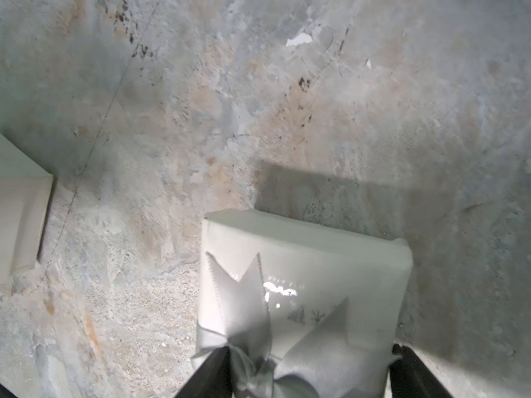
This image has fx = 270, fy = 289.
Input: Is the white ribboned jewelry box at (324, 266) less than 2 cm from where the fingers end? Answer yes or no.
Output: No.
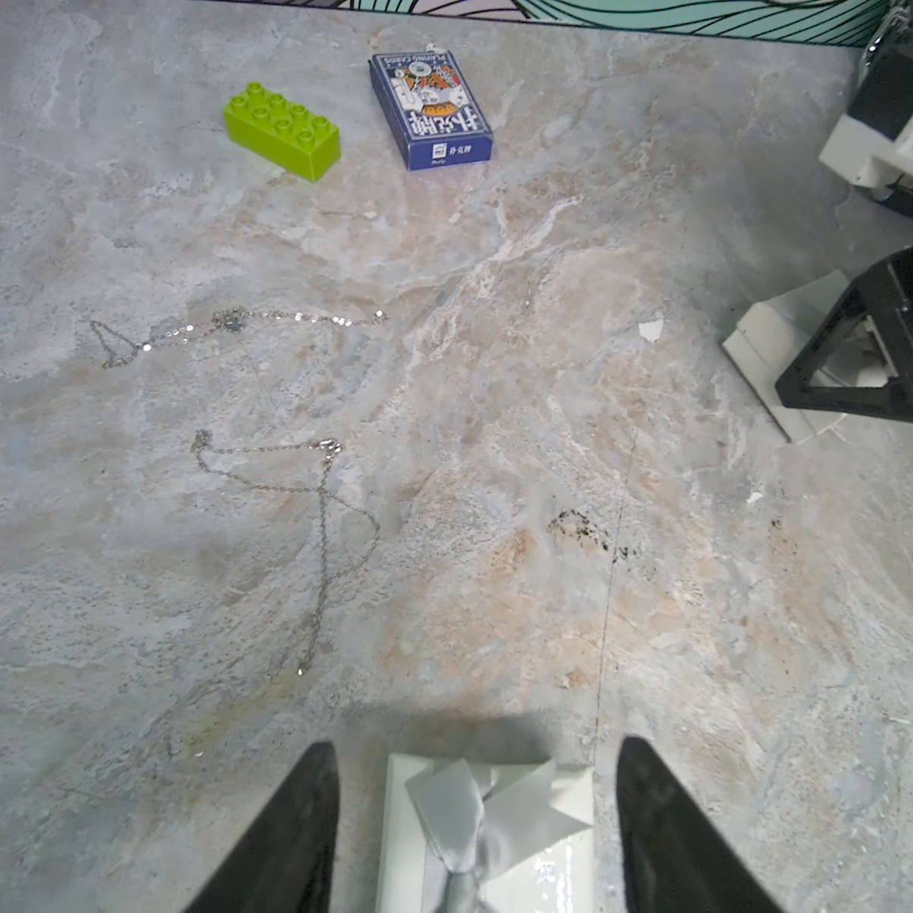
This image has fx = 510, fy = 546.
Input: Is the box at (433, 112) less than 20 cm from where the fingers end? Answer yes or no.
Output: No.
